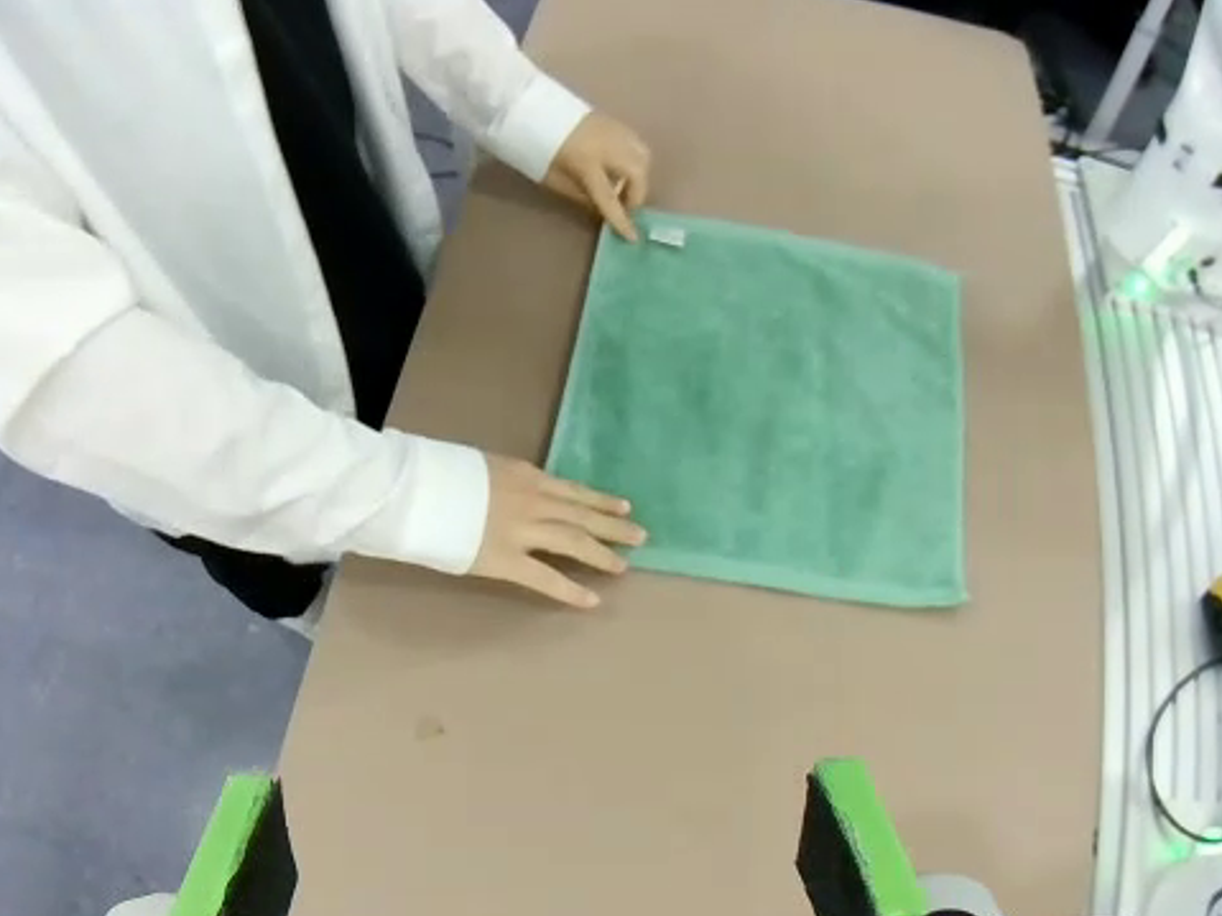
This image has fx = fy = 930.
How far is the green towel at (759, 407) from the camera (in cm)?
77.8
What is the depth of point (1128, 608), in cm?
79.0
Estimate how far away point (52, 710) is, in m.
1.579
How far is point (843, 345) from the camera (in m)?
0.755
